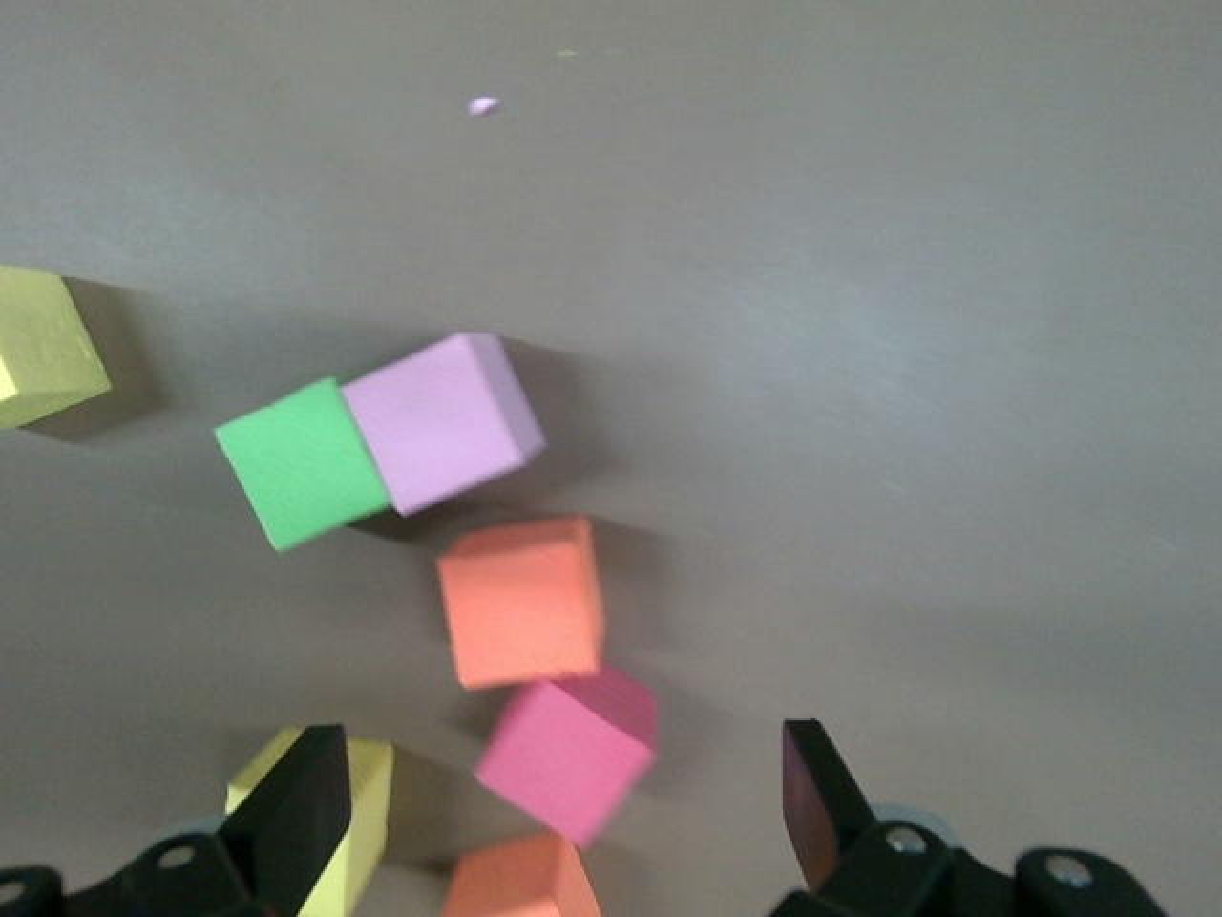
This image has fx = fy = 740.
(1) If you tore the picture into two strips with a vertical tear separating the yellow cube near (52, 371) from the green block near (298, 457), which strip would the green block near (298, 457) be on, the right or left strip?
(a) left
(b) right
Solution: b
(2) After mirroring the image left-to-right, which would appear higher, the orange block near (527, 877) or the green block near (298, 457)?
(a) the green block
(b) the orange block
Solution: a
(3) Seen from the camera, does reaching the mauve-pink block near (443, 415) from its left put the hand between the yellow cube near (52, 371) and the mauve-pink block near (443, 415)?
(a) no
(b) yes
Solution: b
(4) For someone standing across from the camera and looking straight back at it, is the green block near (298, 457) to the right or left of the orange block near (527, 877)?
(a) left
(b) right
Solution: b
